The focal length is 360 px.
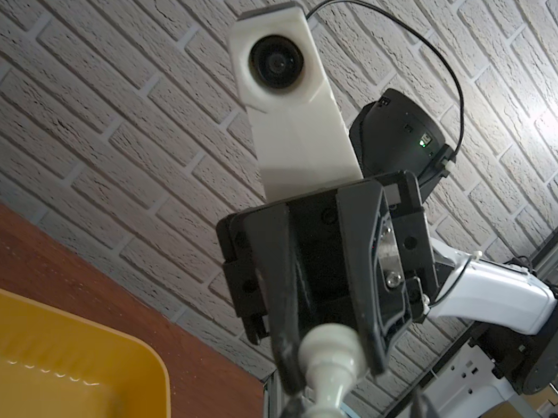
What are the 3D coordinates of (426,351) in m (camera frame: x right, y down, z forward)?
(0.334, 0.304, 0.761)

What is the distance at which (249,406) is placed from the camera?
2.088 feet

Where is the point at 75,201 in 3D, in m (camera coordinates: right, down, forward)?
(-0.320, -0.013, 0.680)

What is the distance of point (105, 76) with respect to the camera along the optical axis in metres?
0.632

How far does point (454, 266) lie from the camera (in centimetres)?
31.0

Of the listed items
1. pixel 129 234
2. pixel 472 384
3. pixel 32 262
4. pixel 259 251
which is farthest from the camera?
pixel 129 234

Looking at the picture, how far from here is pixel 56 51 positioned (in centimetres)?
62.4

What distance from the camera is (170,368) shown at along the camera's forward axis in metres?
0.588

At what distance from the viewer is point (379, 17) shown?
59.2 centimetres

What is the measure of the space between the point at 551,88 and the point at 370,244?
0.750 metres

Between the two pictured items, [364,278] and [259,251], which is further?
[259,251]

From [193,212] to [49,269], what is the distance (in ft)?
0.675

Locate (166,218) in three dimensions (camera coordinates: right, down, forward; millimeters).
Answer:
(-185, 16, 687)

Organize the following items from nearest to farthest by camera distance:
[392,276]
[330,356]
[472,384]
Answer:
[330,356] < [392,276] < [472,384]

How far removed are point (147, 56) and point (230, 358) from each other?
531 mm

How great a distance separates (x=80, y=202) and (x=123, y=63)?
0.740ft

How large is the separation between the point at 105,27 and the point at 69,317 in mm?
404

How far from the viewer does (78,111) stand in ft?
2.115

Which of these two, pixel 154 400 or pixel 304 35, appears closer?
pixel 304 35

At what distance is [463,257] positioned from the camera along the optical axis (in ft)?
1.053

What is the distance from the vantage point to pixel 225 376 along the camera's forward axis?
654mm

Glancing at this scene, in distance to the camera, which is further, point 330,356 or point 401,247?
point 401,247
